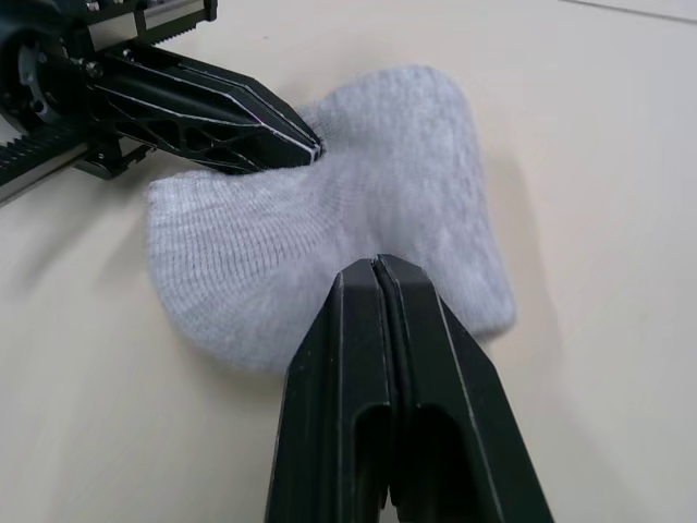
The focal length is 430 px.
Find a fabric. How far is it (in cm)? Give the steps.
Position in the image: (251, 250)
Edges: (150, 269), (483, 193)
Apparent size = sqrt((483 - 150)^2 + (269 - 193)^2) = 342 px
True size ≈ 8.9 cm
Distance from the camera = focal length * true size / apparent size = 430 * 8.9 / 342 = 11.2 cm
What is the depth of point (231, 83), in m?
0.129
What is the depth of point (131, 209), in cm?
17.0
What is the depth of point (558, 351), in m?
0.102
